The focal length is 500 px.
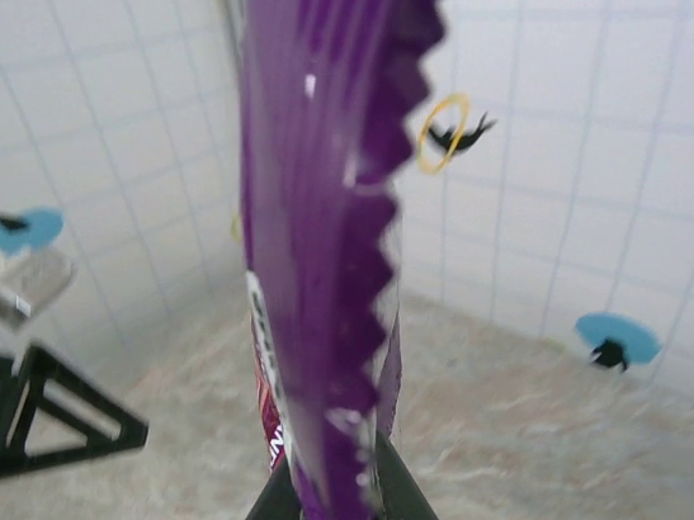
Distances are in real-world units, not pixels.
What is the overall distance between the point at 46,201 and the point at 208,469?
1.284ft

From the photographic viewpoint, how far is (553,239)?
1.922 feet

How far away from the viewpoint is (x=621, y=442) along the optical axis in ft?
1.63

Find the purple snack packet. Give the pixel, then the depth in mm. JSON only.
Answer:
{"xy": [325, 225], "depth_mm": 81}

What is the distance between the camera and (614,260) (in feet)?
1.80

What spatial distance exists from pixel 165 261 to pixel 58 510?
38.6 centimetres

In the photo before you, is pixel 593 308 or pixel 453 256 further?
pixel 453 256

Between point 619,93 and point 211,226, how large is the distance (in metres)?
0.60

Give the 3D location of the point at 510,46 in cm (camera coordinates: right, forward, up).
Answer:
(16.8, 52.1, 22.0)

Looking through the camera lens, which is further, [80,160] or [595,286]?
[80,160]

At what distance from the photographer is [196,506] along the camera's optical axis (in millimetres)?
471

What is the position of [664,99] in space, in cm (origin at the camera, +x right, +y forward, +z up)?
(28.4, 45.6, 14.4)

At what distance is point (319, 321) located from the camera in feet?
0.27

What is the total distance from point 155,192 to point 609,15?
1.954ft

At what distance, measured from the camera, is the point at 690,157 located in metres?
0.46

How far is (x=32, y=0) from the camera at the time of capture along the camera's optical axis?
545mm

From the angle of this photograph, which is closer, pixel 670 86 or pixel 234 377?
pixel 670 86

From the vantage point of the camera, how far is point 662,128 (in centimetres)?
46.6
